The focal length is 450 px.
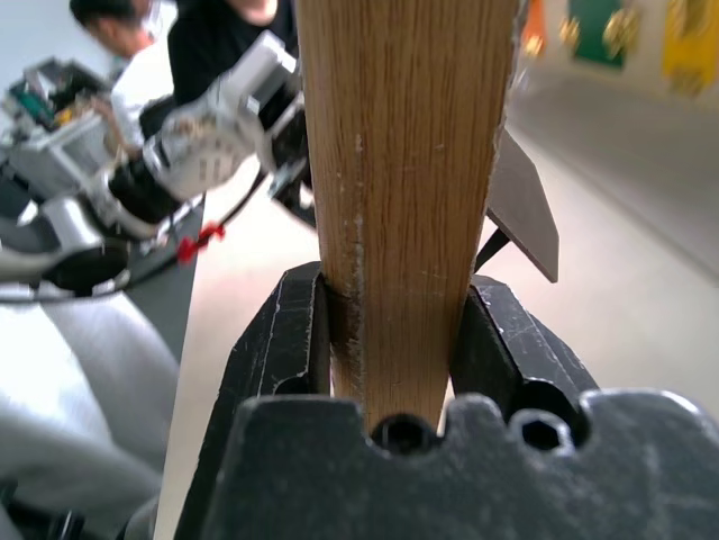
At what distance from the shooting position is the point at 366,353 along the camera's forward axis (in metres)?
0.095

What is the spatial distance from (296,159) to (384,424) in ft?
0.773

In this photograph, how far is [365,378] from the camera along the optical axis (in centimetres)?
10.2

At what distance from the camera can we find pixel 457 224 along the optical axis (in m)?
0.073

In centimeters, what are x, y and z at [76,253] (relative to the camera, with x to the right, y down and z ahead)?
(-22.3, -1.3, 35.4)

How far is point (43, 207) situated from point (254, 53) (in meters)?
0.226

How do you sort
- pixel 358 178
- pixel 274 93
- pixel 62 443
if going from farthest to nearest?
pixel 62 443 → pixel 274 93 → pixel 358 178

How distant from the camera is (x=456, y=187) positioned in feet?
0.230

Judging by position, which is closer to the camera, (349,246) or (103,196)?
(349,246)

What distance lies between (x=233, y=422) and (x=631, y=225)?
1.207ft

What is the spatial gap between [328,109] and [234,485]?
5.2cm

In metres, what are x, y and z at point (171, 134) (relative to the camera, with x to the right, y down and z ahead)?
(-0.141, -0.105, 0.342)

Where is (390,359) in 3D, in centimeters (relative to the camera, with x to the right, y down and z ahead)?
(0.8, 2.0, 9.7)

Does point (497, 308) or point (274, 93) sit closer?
point (497, 308)

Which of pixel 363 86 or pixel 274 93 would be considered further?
pixel 274 93

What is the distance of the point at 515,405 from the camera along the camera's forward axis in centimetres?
6.6

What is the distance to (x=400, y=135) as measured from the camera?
6.6cm

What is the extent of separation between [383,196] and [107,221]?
366mm

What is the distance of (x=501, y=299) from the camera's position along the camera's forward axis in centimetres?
8.3

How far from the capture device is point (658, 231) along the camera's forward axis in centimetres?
32.6

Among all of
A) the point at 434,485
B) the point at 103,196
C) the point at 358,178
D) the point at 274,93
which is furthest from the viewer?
the point at 103,196

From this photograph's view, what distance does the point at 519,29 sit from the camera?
61mm

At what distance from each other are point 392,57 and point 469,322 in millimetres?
50
